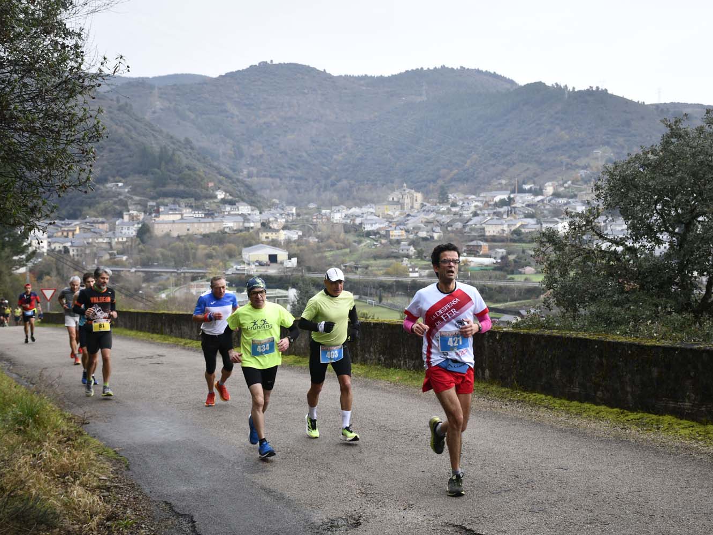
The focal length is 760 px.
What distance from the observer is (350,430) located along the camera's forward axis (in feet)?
25.6

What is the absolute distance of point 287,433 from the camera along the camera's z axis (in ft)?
27.0

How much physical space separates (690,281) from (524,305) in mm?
20195

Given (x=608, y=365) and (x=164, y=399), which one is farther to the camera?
(x=164, y=399)

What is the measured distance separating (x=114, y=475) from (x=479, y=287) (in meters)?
45.5

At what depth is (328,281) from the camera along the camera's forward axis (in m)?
7.90

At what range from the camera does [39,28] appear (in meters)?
9.69

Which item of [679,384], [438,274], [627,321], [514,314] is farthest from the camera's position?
[514,314]

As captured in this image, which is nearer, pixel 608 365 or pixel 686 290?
pixel 608 365

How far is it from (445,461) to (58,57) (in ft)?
23.0

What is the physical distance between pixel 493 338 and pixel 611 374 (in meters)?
2.32

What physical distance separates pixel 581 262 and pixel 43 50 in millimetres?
17928

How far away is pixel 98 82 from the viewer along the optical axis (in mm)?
10252

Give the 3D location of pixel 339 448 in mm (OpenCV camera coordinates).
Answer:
(-168, 1778, 7454)

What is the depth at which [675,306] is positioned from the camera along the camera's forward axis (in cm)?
2095

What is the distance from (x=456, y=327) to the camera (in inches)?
238

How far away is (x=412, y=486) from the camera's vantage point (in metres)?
5.98

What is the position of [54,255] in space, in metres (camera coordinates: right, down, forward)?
(-31.68, -1.20, 79.97)

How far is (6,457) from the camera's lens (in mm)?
6223

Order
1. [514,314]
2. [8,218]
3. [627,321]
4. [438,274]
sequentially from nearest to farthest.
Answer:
[438,274]
[8,218]
[627,321]
[514,314]

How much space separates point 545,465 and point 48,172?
7.14 metres

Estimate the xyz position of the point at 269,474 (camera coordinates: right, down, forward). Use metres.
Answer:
(-0.74, 1.78, 6.52)

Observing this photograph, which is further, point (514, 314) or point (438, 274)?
point (514, 314)
